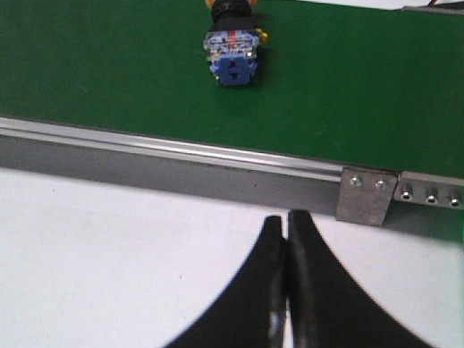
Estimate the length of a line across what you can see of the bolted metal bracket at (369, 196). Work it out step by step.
Actual size ≈ 3.4 cm
Opposite edges: (339, 192), (390, 200)
Apparent size = √((390 - 339)² + (200 - 192)²) = 52 px
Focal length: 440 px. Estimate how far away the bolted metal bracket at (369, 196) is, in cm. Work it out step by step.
Distance from the camera = focal length · actual size / apparent size = 440 · 3.4 / 52 = 28.8 cm
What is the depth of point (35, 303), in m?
0.30
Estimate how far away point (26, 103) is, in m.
0.30
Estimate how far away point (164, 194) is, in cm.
34.4
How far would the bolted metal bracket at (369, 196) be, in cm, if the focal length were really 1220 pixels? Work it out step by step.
Distance from the camera = focal length · actual size / apparent size = 1220 · 3.4 / 52 = 79.8 cm
